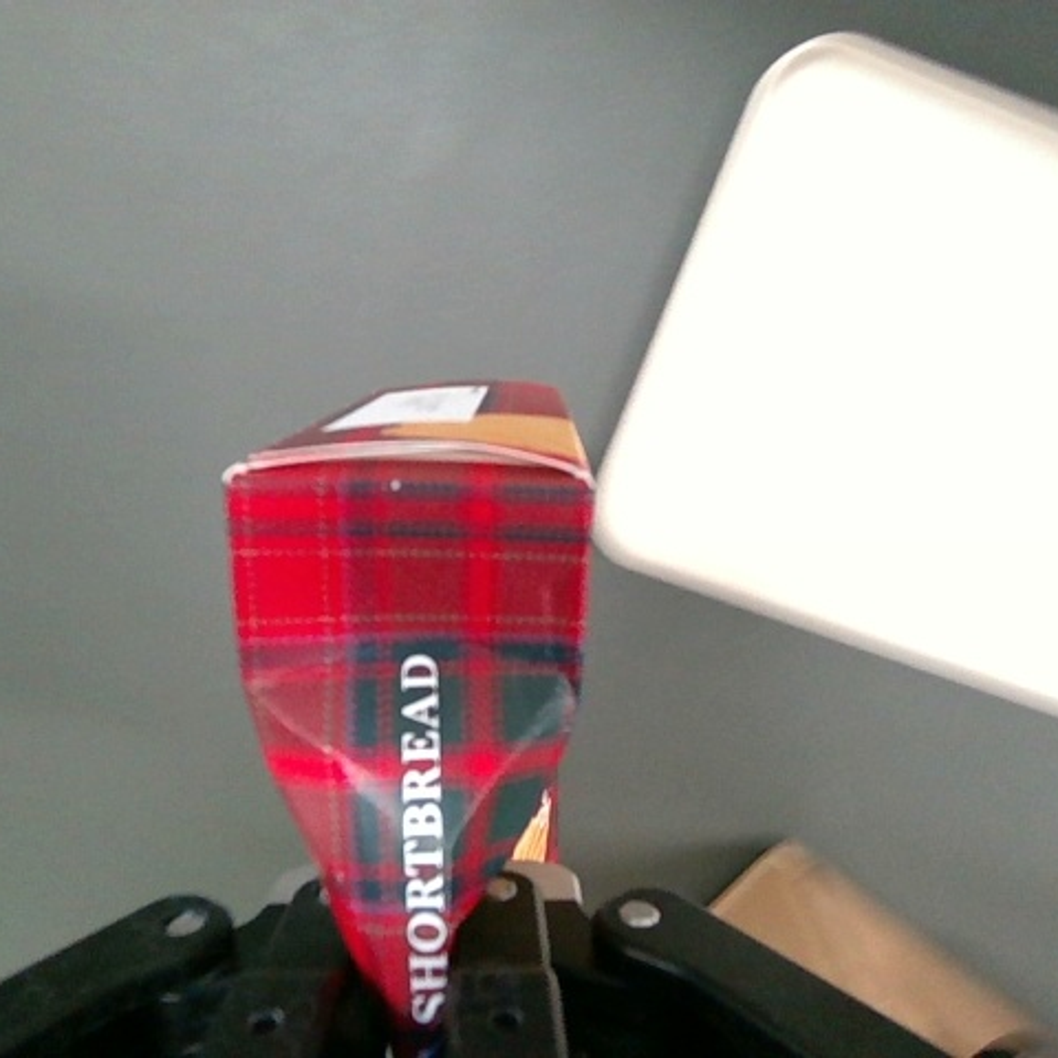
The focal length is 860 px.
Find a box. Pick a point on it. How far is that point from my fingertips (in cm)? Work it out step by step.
Where the fingertips would meet: at (429, 814), depth: about 16.3 cm
Box: at (413, 662), depth: about 9.1 cm
Forward = object depth - fingertip depth = 9.1 - 16.3 = -7.2 cm
Right of the fingertips: about 0.4 cm
Down from the fingertips: about -3.9 cm
Total distance = sqrt(forward^2 + right^2 + down^2) = sqrt((-7.2)^2 + 0.4^2 + (-3.9)^2) = 8.2 cm
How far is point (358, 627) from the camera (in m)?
0.091
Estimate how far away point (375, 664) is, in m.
0.091
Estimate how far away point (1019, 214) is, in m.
0.406
